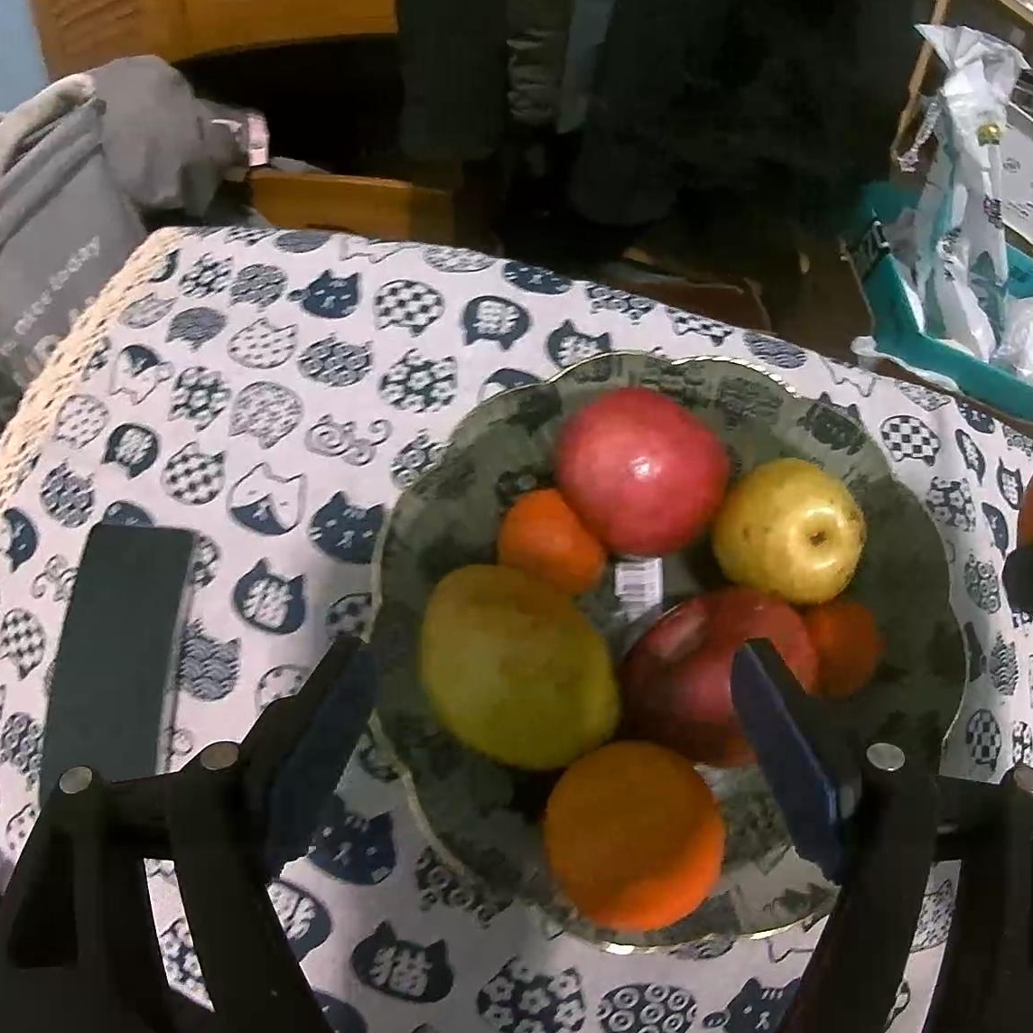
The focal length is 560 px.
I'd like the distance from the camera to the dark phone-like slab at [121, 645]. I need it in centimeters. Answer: 19.5 centimeters from the camera.
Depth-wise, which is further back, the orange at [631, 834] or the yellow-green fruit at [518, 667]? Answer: That would be the yellow-green fruit.
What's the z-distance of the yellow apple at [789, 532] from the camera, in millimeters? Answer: It's roughly 186 millimeters from the lens.
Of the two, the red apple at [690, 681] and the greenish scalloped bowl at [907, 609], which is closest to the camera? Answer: The red apple, I think.
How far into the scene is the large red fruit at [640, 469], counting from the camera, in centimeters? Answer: Its depth is about 20.2 centimeters.
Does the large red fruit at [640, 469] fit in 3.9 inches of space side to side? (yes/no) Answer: yes
